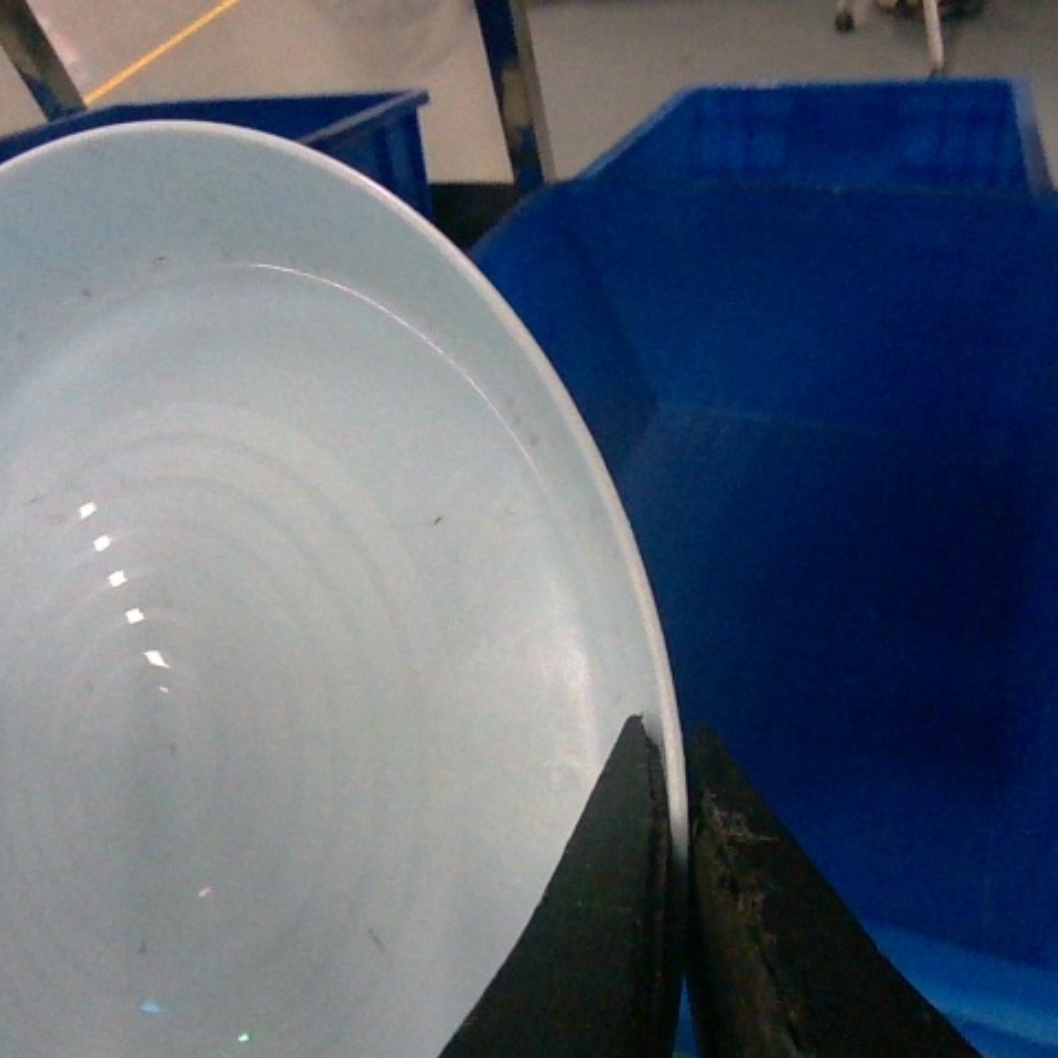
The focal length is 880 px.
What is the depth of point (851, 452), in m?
0.582
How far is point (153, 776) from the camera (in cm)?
13.5
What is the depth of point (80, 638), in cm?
14.2
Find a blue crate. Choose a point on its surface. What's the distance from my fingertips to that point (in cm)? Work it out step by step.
Where the fingertips would meet: pixel (662, 748), depth ≈ 10.1 cm
Blue crate: pixel (761, 120), depth ≈ 91.0 cm
Ahead = object depth - fingertip depth = 91.0 - 10.1 = 80.9 cm
Right of the fingertips ≈ 17.5 cm
Down from the fingertips ≈ -46.9 cm
Straight-line distance = √(ahead² + right² + down²) = √(80.9² + 17.5² + (-46.9)²) = 95.1 cm
